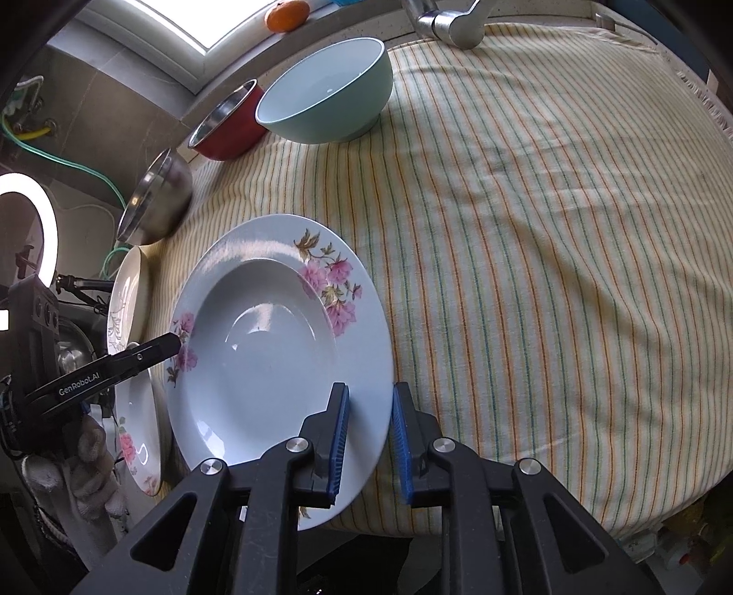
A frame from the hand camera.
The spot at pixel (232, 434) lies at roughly 173 millimeters from the camera.
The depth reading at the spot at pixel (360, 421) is 118 millimeters.
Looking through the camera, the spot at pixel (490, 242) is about 134 millimeters away.
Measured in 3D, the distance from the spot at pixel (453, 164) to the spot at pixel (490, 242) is 58 millimeters.
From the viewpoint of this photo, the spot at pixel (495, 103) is 146 millimeters away.
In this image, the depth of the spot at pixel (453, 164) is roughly 150 millimeters.
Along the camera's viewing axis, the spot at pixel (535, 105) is 132 millimeters out.
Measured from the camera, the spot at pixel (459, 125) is 153 millimeters away.
